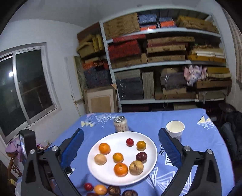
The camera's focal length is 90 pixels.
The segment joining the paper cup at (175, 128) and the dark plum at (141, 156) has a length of 17 cm.
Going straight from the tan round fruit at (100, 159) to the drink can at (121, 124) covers 18 cm.
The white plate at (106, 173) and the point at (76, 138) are 26 cm apart.
